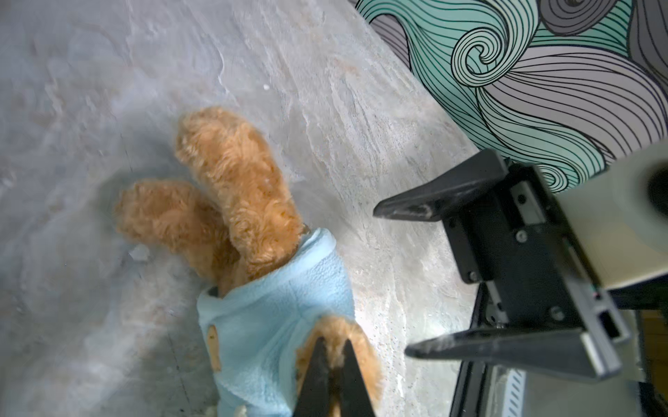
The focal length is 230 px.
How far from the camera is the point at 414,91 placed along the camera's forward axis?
0.497 meters

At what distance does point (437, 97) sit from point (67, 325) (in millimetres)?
725

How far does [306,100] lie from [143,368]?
13.72 inches

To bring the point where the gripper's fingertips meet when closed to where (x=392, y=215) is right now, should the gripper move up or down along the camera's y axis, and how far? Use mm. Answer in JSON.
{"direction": "up", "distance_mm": 50}

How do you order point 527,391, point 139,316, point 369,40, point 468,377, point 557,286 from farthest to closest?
point 369,40 > point 527,391 > point 468,377 > point 139,316 > point 557,286

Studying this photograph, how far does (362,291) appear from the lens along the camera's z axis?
30.3cm

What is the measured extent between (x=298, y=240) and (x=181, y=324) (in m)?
0.147

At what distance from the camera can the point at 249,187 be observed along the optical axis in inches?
6.19

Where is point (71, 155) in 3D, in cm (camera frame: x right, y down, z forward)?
(-23.9, -5.2, 21.6)

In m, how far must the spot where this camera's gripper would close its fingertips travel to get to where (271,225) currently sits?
0.085

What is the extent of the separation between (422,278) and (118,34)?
0.483 meters

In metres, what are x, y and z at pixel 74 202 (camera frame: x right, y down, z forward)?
(-0.226, -0.010, 0.207)

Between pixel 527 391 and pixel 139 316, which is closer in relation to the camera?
pixel 139 316

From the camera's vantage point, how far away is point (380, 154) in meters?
0.394

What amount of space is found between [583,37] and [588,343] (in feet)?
1.871

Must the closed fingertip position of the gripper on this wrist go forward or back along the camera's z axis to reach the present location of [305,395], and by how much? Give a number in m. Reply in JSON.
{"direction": "back", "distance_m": 0.030}

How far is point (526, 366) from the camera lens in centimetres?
10.8

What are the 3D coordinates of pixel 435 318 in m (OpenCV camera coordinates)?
(0.156, 0.143, 0.343)

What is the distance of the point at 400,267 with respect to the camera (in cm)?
34.2

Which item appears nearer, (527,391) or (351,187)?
(351,187)

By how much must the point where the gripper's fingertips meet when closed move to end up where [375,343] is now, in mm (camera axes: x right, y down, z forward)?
(59, 99, 196)

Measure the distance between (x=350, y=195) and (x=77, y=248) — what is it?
0.289 metres

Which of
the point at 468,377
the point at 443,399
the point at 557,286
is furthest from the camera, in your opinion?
the point at 468,377

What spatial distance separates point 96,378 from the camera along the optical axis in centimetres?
18.2

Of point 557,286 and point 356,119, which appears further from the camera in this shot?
point 356,119

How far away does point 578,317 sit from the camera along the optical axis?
11.2 cm

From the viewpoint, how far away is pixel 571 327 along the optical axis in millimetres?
113
